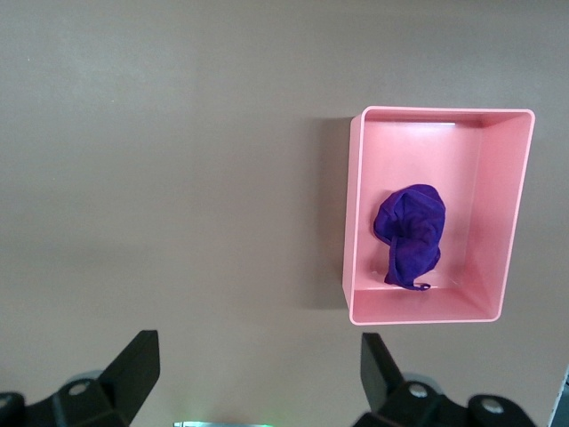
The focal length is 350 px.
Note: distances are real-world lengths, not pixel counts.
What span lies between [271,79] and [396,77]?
195mm

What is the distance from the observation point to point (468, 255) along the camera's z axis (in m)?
0.608

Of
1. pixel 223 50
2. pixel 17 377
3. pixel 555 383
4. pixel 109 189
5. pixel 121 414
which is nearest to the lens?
pixel 121 414

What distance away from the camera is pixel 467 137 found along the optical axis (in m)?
0.565

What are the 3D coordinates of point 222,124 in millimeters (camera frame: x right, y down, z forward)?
(-101, -143, 540)

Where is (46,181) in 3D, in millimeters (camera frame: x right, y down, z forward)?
(-386, -53, 548)

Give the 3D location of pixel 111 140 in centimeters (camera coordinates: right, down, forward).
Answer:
(-27.6, -11.8, 53.8)

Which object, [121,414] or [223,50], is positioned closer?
[121,414]

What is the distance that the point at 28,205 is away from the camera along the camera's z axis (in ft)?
1.822

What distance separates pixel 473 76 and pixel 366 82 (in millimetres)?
172

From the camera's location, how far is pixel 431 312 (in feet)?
1.804

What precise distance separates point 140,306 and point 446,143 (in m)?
0.595

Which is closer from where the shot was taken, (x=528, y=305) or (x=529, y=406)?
(x=528, y=305)

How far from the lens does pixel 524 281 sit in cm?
63.2

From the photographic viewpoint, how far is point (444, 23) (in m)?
0.522

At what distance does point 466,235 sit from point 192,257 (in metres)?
0.481

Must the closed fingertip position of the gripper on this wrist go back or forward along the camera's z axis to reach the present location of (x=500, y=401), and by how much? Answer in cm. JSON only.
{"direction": "back", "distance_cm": 6.8}

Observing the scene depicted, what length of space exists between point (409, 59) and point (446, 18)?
80 mm

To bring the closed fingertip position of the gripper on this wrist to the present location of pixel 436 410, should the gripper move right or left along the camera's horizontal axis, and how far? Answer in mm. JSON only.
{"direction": "right", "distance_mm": 53}

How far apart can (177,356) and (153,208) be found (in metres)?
0.281

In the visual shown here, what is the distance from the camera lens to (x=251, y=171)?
1.839 feet

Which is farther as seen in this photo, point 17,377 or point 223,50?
point 17,377

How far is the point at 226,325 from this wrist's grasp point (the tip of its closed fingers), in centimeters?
49.1

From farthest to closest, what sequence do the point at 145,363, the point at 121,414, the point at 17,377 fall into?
1. the point at 17,377
2. the point at 145,363
3. the point at 121,414

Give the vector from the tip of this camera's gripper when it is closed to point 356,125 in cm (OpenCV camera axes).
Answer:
(11.2, -18.9, 33.6)

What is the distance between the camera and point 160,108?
53.0 centimetres

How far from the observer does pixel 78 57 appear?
0.508m
